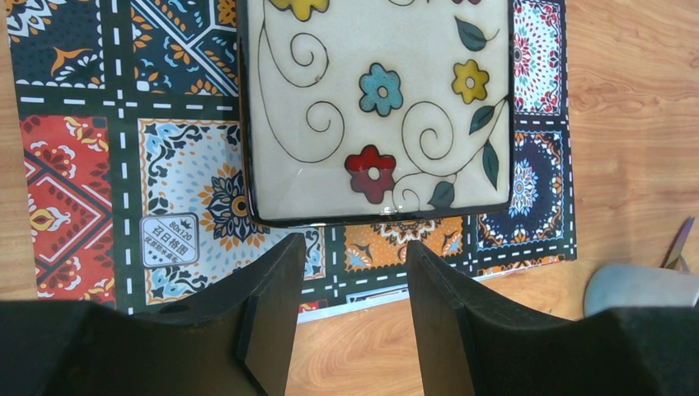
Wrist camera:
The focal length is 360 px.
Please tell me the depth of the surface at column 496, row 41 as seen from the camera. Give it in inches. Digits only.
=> 11.1
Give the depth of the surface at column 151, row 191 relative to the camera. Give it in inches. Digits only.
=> 7.7
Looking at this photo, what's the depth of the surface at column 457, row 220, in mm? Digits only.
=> 286
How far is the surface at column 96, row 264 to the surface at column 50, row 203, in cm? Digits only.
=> 3.7
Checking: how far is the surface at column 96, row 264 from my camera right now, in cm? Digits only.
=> 18.5
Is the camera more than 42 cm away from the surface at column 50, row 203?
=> nope
